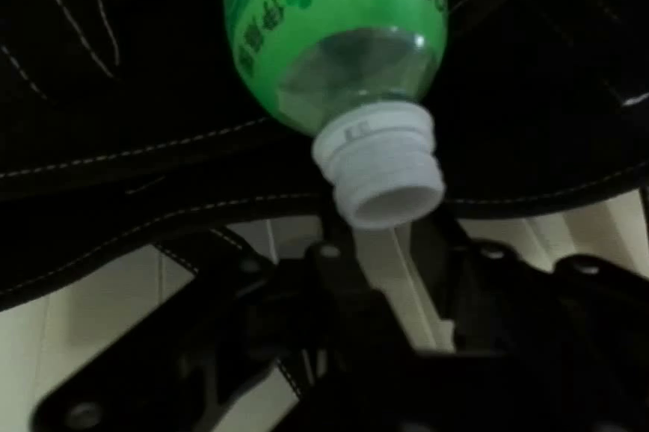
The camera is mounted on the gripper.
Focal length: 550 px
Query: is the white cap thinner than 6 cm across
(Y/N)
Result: Y
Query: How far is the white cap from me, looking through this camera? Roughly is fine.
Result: ~13 cm
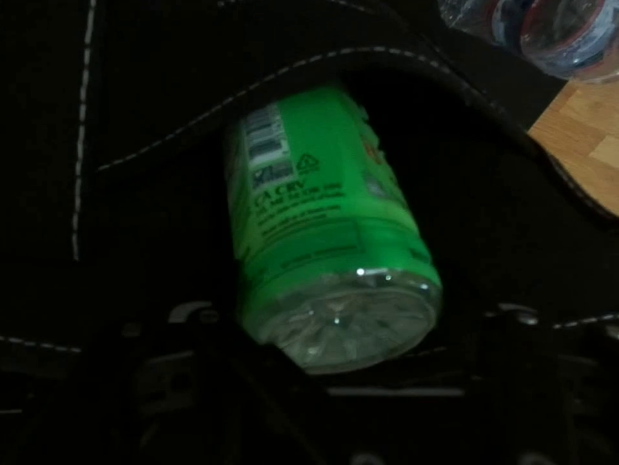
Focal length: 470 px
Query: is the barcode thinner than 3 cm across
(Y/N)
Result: Y
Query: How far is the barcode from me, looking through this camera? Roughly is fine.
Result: ~18 cm
